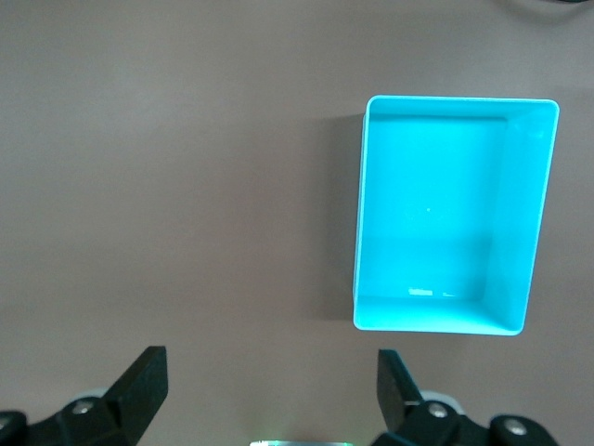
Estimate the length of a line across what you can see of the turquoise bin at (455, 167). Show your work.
Physical size ≈ 31.9 cm
Opposite edges: (448, 331), (462, 98)
Size in pixels = √((462 - 448)² + (331 - 98)²) = 233 px
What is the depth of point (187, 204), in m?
0.587
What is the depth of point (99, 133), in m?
0.568
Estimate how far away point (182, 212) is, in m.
0.590
